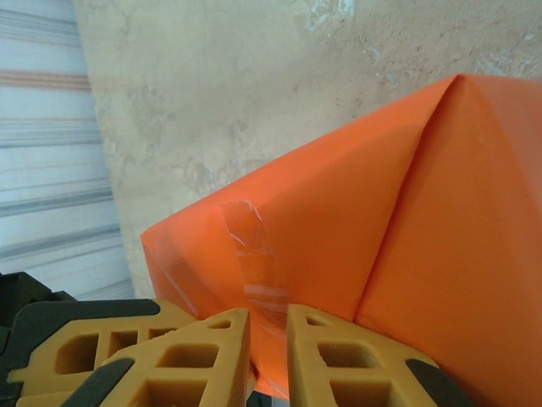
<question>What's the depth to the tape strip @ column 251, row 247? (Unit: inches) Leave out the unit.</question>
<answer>3.8</answer>
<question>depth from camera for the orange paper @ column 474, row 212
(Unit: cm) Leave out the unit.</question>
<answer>5.6</answer>
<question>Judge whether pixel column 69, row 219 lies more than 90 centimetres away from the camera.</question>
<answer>No</answer>
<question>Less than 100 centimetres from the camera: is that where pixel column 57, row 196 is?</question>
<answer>Yes</answer>
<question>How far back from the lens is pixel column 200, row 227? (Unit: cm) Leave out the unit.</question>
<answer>11.4</answer>
